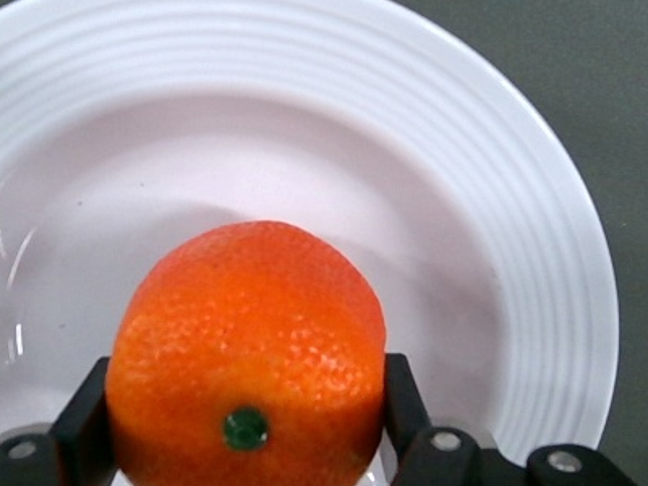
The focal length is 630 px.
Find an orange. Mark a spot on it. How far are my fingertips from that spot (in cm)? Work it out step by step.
Where the fingertips would meet: pixel (253, 411), depth ≈ 16.4 cm
Orange: pixel (243, 384), depth ≈ 12.1 cm
Forward = object depth - fingertip depth = 12.1 - 16.4 = -4.3 cm
Right of the fingertips ≈ 0.1 cm
Down from the fingertips ≈ -2.1 cm
Distance = sqrt(forward^2 + right^2 + down^2) = sqrt((-4.3)^2 + 0.1^2 + (-2.1)^2) = 4.8 cm
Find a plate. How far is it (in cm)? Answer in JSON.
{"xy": [132, 109], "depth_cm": 16.9}
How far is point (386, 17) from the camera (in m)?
0.154
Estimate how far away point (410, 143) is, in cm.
16.7
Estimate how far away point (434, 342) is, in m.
0.190
